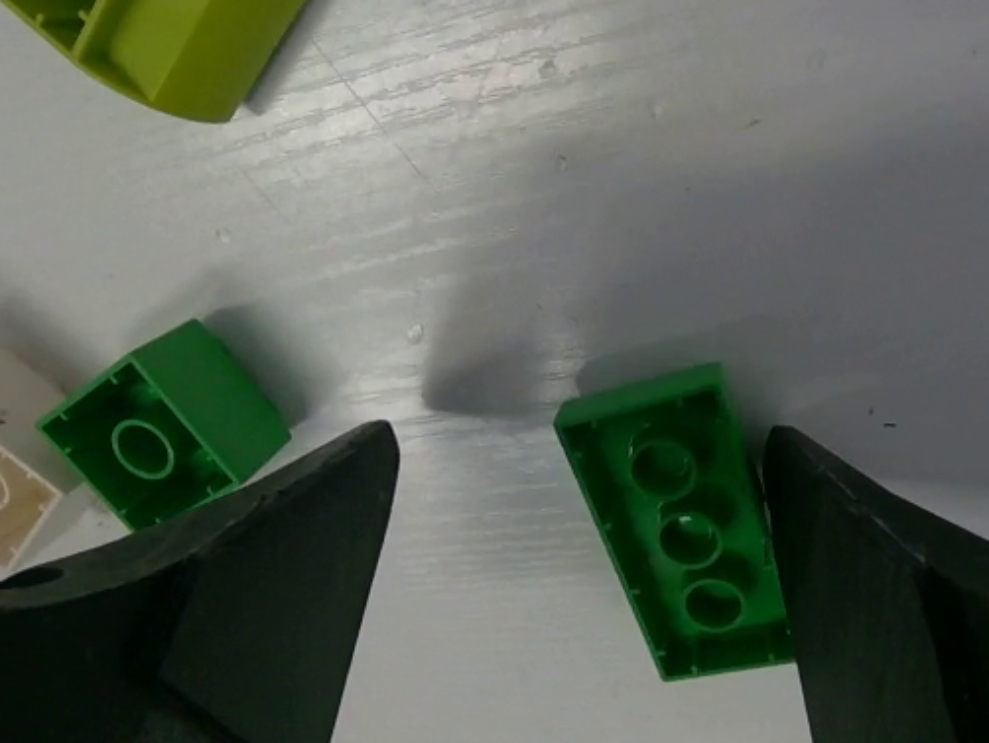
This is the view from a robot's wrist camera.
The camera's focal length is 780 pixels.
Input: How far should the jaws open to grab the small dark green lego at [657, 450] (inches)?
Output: 1.2 inches
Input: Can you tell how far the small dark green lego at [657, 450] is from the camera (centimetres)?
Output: 14.4 centimetres
